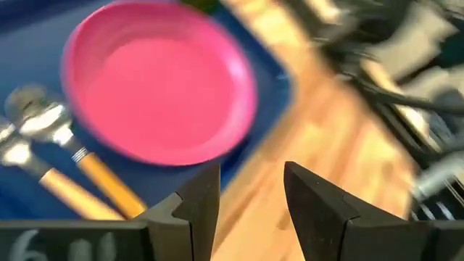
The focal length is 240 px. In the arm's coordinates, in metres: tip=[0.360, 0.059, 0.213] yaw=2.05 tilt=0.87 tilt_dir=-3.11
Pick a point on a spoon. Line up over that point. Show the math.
Spoon: pixel (43, 123)
Where the gripper would land: (160, 211)
Gap right in the picture ≈ -0.143 m
Gap up in the picture ≈ 0.088 m
Picture right, in the arm's axes = (cos(yaw), sin(yaw)) = (cos(2.05), sin(2.05)) = (-0.461, 0.887)
Picture up, in the arm's axes = (-sin(yaw), cos(yaw)) = (-0.887, -0.461)
Move = gap right × picture right + gap up × picture up = -0.143 × (-0.461, 0.887) + 0.088 × (-0.887, -0.461) = (-0.012, -0.167) m
Target = tip + move = (0.360, 0.059) + (-0.012, -0.167) = (0.348, -0.108) m
Distance to move = √((-0.012)² + (-0.167)²) = 0.167 m
Lined up before the move (within 0.02 m)? 0.167 ≥ 0.02, so no
